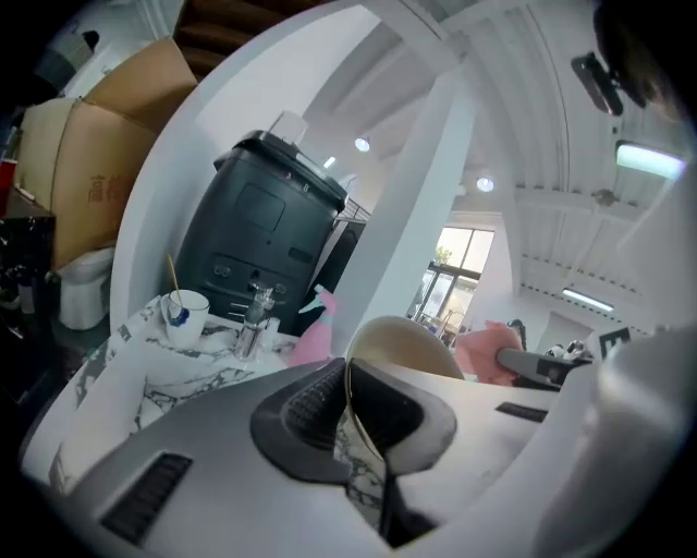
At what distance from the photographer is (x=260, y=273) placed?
582 mm

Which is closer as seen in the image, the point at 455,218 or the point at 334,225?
the point at 334,225

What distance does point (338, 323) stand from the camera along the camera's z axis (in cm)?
61.8

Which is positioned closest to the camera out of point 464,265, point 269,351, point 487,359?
point 487,359

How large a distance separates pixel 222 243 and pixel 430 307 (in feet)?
20.35

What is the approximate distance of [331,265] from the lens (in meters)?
0.99

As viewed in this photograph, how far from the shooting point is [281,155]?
0.46 meters

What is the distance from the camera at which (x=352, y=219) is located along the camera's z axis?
3.288 feet

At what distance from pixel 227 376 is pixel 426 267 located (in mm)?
711

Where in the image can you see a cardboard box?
[82,180]

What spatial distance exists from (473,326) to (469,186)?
4.67m

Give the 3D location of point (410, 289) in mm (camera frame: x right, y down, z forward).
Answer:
(242, 35, 608)

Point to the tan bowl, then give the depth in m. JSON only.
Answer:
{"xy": [403, 347], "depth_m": 0.138}

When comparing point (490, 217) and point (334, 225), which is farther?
point (490, 217)

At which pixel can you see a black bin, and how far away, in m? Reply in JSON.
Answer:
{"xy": [268, 235], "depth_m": 0.557}

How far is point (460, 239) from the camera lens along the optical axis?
548.6cm

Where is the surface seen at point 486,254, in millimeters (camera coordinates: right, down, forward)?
(4747, -881, 4620)

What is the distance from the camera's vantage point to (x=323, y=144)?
4.66 metres

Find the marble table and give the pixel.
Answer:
[126,375]

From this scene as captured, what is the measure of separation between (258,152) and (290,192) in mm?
183

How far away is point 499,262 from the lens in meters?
4.18
